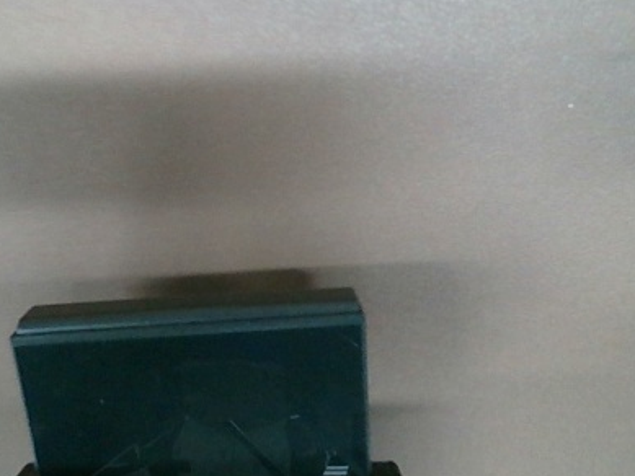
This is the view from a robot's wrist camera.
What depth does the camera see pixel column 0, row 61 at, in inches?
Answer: 5.4 inches from the camera.
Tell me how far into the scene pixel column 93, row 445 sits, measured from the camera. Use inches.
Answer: Approximately 4.8 inches.
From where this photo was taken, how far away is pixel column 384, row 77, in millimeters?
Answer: The depth is 144 millimeters.
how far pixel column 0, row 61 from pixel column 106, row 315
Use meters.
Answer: Straight line: 0.065 meters.
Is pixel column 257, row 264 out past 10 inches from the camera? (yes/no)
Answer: No
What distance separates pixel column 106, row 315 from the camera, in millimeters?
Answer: 121 millimeters, roughly.
